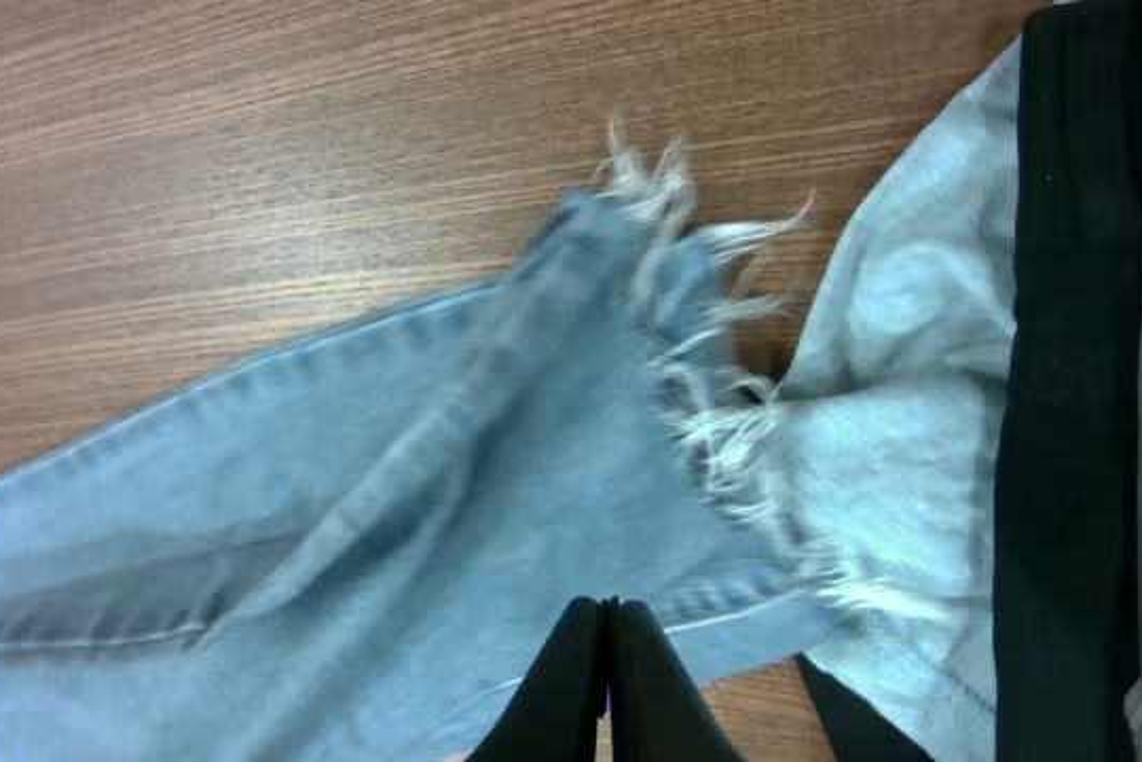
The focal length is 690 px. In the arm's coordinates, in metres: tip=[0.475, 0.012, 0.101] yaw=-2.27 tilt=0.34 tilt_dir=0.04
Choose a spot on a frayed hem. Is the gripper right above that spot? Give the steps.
Frayed hem: at (709, 403)
Spot straight below the gripper: (694, 440)
Offset right in the picture ≈ 0.004 m
Offset up in the picture ≈ 0.011 m
Picture right, in the arm's axes = (cos(yaw), sin(yaw)) = (cos(-2.27), sin(-2.27)) = (-0.644, -0.765)
Picture up, in the arm's axes = (-sin(yaw), cos(yaw)) = (0.765, -0.644)
Move = offset right × picture right + offset up × picture up = 0.004 × (-0.644, -0.765) + 0.011 × (0.765, -0.644) = (0.006, -0.010) m
New position = tip + move = (0.475, 0.012) + (0.006, -0.010) = (0.481, 0.002) m
Length of the move = √(0.006² + (-0.010)²) = 0.012 m
Lined up (within 0.02 m)? 0.012 < 0.02, so yes
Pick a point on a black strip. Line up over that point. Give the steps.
Black strip: at (1071, 318)
Spot straight below the gripper: (694, 440)
Offset right in the picture ≈ 0.084 m
Offset up in the picture ≈ 0.038 m
Picture right, in the arm's axes = (cos(yaw), sin(yaw)) = (cos(-2.27), sin(-2.27)) = (-0.644, -0.765)
Picture up, in the arm's axes = (-sin(yaw), cos(yaw)) = (0.765, -0.644)
Move = offset right × picture right + offset up × picture up = 0.084 × (-0.644, -0.765) + 0.038 × (0.765, -0.644) = (-0.025, -0.089) m
New position = tip + move = (0.475, 0.012) + (-0.025, -0.089) = (0.450, -0.077) m
Length of the move = √((-0.025)² + (-0.089)²) = 0.092 m
Lined up already (within 0.02 m)? 0.092 ≥ 0.02, so no
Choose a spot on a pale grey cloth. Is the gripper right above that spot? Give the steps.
Pale grey cloth: at (910, 318)
Spot straight below the gripper: (694, 440)
Offset right in the picture ≈ 0.053 m
Offset up in the picture ≈ 0.036 m
Picture right, in the arm's axes = (cos(yaw), sin(yaw)) = (cos(-2.27), sin(-2.27)) = (-0.644, -0.765)
Picture up, in the arm's axes = (-sin(yaw), cos(yaw)) = (0.765, -0.644)
Move = offset right × picture right + offset up × picture up = 0.053 × (-0.644, -0.765) + 0.036 × (0.765, -0.644) = (-0.007, -0.064) m
New position = tip + move = (0.475, 0.012) + (-0.007, -0.064) = (0.468, -0.052) m
Length of the move = √((-0.007)² + (-0.064)²) = 0.064 m
Lined up (within 0.02 m)? 0.064 ≥ 0.02, so no
